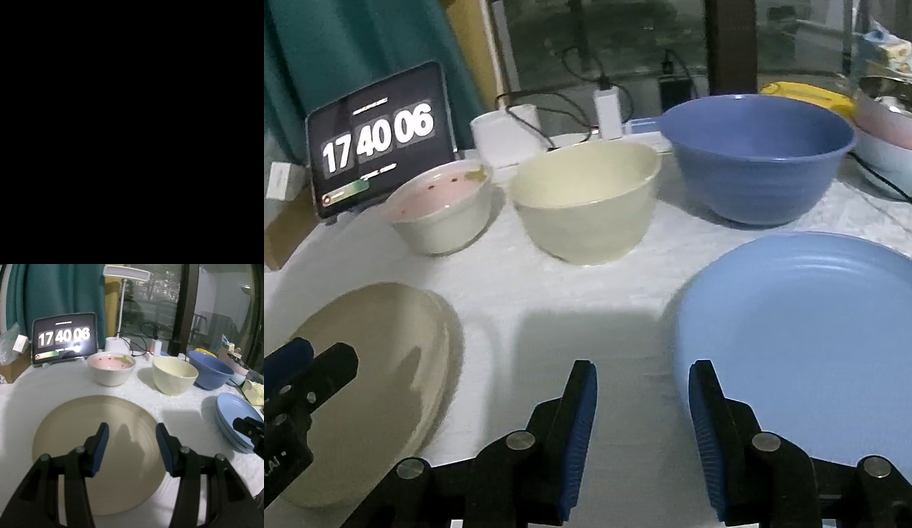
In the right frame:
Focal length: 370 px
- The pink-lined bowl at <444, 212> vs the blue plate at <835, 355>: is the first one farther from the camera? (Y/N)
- Y
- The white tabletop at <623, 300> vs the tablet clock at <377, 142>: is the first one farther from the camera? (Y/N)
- N
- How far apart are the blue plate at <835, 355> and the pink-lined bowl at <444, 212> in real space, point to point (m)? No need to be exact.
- approx 0.30 meters
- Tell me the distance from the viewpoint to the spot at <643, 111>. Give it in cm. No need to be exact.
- 62 centimeters or so.
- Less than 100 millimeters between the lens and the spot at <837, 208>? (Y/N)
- N
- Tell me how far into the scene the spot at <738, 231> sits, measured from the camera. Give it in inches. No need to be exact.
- Maybe 11 inches.
